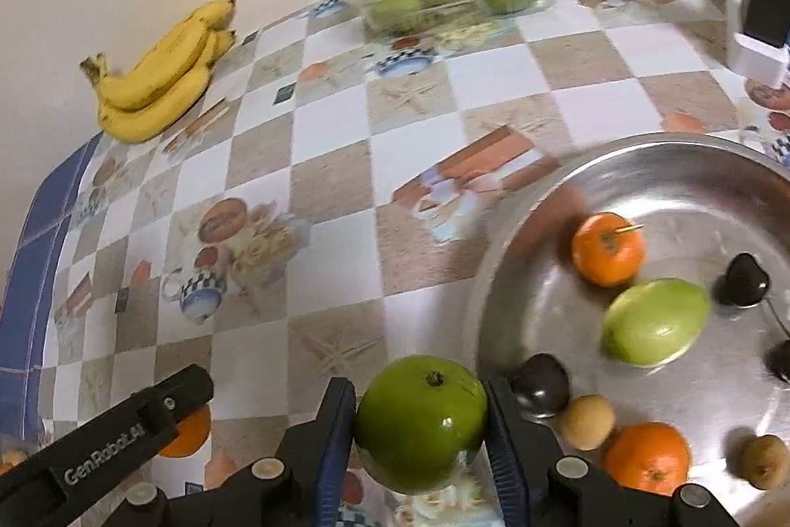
Looking at the picture, what's the actual width of the green apple, in metres?
=> It's about 0.032 m across.
Give the depth of the green apple relative to the camera. [metres]
=> I'd say 0.094 m.
